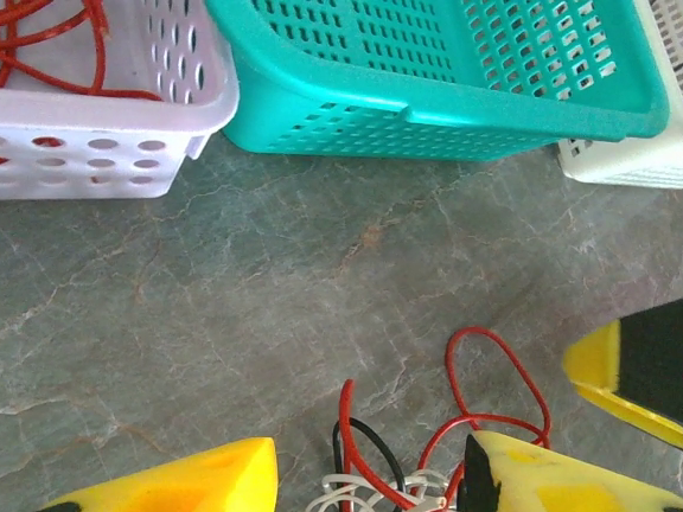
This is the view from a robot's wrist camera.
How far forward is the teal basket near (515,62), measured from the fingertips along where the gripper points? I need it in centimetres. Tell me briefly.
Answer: 28.6 centimeters in the pointing direction.
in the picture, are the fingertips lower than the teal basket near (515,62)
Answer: Yes.
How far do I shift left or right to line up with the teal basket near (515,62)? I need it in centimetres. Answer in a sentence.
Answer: It comes to 9.9 centimeters to the right.
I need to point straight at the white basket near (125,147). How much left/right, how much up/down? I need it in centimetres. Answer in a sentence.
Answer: Jog 8.2 centimeters to the left and 4.6 centimeters up.
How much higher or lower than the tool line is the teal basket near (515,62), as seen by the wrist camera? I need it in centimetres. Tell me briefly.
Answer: 7.2 centimeters up in the wrist view.
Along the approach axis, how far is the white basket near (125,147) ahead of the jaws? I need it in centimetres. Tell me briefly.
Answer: Roughly 8.9 centimeters ahead of the tips.
